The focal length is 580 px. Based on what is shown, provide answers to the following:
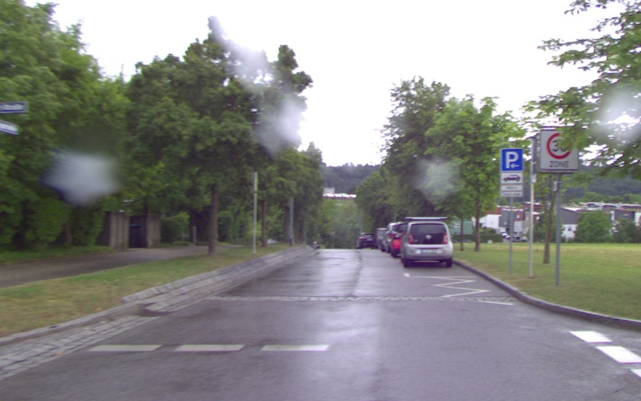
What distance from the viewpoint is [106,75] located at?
18.1 metres

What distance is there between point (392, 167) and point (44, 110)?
23906mm

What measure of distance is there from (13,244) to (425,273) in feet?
43.2

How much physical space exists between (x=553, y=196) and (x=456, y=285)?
688 cm

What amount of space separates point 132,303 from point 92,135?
10.2 m

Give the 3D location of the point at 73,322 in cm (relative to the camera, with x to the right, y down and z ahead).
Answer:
(-326, 157, 806)

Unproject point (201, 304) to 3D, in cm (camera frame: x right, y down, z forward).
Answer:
(-196, 167, 991)

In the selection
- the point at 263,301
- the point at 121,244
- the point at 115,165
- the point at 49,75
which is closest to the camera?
the point at 263,301

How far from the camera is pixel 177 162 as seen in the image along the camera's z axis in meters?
15.5

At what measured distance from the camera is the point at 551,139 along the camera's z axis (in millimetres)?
11602

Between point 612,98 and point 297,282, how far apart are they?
789 centimetres

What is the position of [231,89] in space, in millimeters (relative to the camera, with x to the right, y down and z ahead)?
(-2328, -2838, 15862)

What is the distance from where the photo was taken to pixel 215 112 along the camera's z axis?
17946mm

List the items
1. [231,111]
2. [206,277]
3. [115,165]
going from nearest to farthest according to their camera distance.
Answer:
[206,277] < [231,111] < [115,165]

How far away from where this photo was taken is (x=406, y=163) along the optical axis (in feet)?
121

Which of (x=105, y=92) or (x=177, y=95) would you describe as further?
(x=105, y=92)

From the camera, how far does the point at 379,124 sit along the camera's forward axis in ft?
120

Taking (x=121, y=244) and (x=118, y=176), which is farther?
(x=121, y=244)

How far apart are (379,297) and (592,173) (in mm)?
4840

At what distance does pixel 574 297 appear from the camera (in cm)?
944

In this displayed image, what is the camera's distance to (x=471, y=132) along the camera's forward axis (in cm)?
2646

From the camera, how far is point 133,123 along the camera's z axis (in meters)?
17.2

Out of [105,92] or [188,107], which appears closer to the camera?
[188,107]
